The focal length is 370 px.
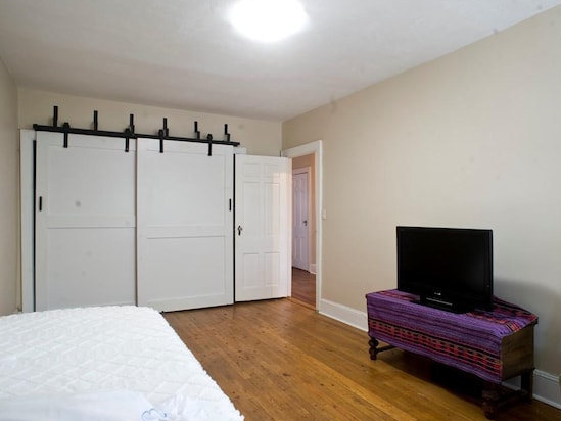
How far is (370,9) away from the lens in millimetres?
2285

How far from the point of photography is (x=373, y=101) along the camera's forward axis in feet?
12.2

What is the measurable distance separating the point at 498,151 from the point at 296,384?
85.8 inches

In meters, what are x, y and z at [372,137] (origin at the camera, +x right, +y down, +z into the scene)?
(0.93, -0.74, 3.73)

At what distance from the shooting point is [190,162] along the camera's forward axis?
4590 mm

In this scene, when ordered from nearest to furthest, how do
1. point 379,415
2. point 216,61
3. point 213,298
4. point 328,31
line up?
point 379,415 → point 328,31 → point 216,61 → point 213,298

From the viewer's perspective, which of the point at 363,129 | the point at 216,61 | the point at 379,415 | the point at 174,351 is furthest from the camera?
the point at 363,129

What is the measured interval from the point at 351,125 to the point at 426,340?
2.35 m

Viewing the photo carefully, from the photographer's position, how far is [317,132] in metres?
4.59

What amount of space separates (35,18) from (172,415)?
2645mm

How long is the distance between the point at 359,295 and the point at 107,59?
3258 millimetres

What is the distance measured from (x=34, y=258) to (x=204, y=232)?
1.85 meters

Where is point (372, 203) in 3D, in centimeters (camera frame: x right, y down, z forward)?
(93, -7, 373)

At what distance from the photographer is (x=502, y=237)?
260cm

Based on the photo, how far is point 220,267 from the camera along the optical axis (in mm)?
4772

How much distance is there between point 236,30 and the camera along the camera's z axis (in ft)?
8.37

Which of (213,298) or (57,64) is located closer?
(57,64)

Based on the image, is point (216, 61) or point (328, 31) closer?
point (328, 31)

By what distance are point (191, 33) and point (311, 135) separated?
2370 millimetres

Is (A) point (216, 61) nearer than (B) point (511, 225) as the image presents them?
No

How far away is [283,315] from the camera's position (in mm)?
4352

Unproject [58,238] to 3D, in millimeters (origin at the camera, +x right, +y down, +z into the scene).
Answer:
(-2422, 307, 3987)

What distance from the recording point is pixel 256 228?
16.4 ft
